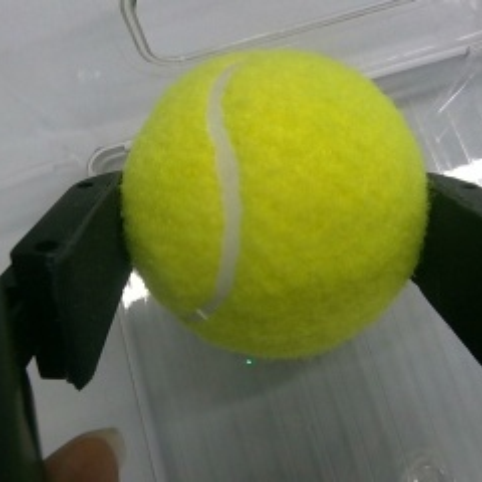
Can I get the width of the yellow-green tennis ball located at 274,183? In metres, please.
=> approx. 0.07 m
